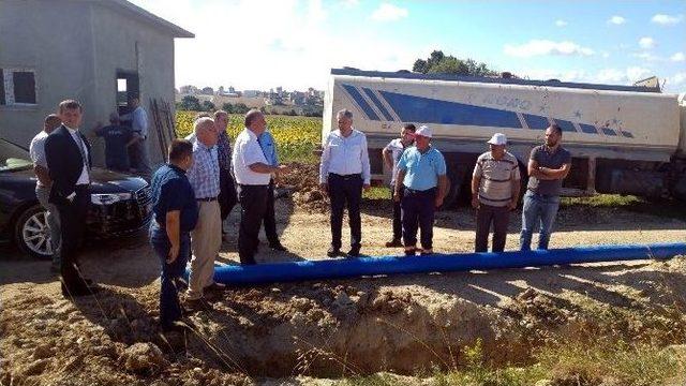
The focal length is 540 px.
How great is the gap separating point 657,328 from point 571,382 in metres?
2.03

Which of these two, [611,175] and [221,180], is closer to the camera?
[221,180]

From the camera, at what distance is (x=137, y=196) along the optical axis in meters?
7.33

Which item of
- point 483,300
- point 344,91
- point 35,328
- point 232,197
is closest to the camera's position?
point 35,328

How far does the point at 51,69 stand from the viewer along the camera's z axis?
11.2m

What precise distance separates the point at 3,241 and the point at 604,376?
702 cm

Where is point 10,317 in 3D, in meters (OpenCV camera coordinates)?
(-3.16, 1.19, 5.09)

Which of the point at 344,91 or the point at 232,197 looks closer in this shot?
the point at 232,197

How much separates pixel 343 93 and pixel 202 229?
6517 mm

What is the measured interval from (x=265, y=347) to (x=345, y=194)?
7.67 feet

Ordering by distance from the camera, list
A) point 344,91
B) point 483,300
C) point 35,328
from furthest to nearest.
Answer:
point 344,91 → point 483,300 → point 35,328

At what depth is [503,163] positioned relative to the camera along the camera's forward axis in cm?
644

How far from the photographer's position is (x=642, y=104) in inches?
455

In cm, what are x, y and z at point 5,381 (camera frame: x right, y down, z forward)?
(-265, 148, 421)

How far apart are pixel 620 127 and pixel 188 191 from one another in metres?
10.1

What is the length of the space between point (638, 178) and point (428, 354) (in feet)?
28.0

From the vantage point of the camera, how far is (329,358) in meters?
5.33

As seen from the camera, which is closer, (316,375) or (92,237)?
(316,375)

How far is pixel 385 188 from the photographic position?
12.7 metres

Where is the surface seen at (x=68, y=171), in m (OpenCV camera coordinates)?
(-2.66, -0.21, 5.19)

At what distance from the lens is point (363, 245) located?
8180mm

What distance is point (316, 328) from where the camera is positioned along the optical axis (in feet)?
18.0

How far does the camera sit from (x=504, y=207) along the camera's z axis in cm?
656
